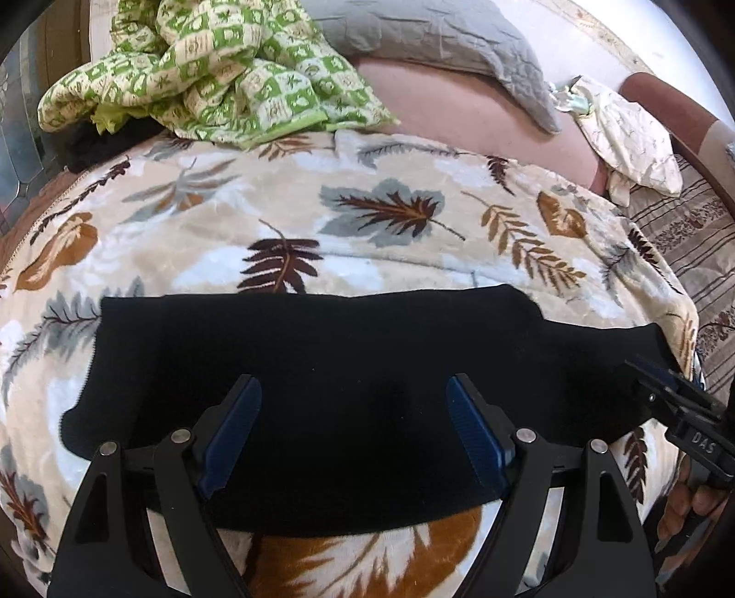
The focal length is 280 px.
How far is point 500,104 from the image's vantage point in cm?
41.6

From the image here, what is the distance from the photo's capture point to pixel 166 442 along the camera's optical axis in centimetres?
6.2

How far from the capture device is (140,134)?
0.334 metres

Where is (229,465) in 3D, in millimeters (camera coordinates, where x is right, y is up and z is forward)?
(-40, -54, 74)

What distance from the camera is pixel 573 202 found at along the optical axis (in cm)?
40.0

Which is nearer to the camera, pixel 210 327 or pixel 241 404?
pixel 241 404

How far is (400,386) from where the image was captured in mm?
150

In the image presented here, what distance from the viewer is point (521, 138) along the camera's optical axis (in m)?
0.454

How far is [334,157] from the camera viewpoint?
1.110 ft

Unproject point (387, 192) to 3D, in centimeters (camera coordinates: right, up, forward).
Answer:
(3.9, 12.3, 30.8)

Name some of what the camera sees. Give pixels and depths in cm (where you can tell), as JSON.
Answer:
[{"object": "grey pillow", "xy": [437, 36]}, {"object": "black pants", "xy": [321, 349], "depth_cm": 15.5}, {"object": "leaf-patterned blanket", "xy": [367, 212], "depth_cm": 27.8}, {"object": "crumpled green checked quilt", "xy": [206, 69]}, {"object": "cream pillow", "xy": [630, 137]}]

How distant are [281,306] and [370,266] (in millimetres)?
92

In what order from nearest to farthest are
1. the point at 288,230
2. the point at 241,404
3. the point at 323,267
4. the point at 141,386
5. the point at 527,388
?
the point at 241,404 < the point at 141,386 < the point at 527,388 < the point at 323,267 < the point at 288,230

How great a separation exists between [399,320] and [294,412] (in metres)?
0.084

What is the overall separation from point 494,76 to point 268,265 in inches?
21.35

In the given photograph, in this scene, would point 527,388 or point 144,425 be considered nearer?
point 144,425

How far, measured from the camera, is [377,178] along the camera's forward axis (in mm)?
325

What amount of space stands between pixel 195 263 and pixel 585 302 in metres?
0.390
